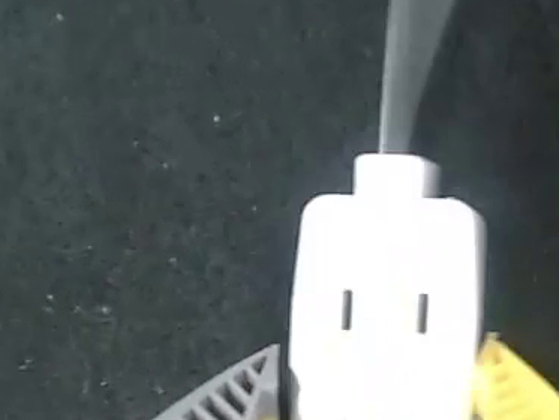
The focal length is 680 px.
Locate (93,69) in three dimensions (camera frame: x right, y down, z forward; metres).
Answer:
(-0.032, -0.024, 0.122)

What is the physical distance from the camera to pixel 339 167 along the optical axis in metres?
0.117

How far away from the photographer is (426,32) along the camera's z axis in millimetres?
114

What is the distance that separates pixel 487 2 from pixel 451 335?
54 millimetres

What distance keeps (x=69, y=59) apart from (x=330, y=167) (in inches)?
1.92

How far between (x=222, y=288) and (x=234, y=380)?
1.9 cm

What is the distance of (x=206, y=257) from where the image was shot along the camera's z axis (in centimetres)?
12.2

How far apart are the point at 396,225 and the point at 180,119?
4.2cm

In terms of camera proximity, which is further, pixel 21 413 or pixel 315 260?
pixel 21 413

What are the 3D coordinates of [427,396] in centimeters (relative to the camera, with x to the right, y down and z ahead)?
(2.4, 3.0, 10.5)

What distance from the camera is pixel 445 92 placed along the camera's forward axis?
0.114 meters

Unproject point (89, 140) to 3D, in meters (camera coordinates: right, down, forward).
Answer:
(-0.033, -0.012, 0.124)

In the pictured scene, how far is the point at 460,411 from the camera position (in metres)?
0.105

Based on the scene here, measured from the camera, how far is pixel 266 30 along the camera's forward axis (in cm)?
11.7

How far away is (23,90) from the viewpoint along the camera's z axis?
0.409 feet

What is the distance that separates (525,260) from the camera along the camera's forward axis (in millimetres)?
113

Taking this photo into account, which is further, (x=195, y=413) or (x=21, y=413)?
(x=21, y=413)

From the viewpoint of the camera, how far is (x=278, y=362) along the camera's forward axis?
4.58 inches

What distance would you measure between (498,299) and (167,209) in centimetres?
6.0

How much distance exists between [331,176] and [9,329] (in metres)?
0.066
